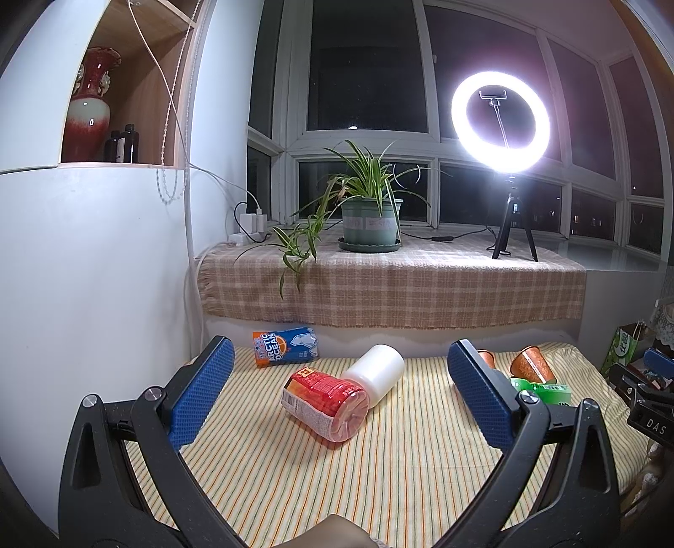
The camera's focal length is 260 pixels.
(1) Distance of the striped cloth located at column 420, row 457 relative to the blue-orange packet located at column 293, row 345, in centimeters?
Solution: ~29.3 centimeters
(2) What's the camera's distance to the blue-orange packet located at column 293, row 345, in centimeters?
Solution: The depth is 45.7 centimeters.
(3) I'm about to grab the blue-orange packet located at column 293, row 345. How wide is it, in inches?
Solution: Best guess: 2.4 inches.
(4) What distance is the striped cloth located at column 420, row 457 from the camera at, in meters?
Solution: Around 0.252 meters.
